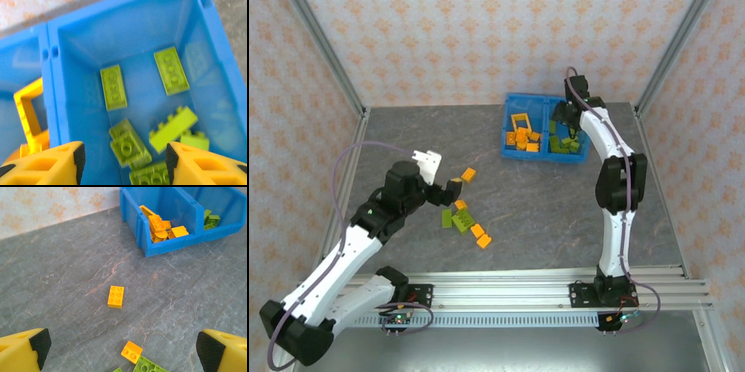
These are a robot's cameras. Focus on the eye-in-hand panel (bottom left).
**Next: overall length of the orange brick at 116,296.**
Approx. 5.2 cm

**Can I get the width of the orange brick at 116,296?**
Approx. 3.2 cm

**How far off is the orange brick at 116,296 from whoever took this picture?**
Approx. 34.9 cm

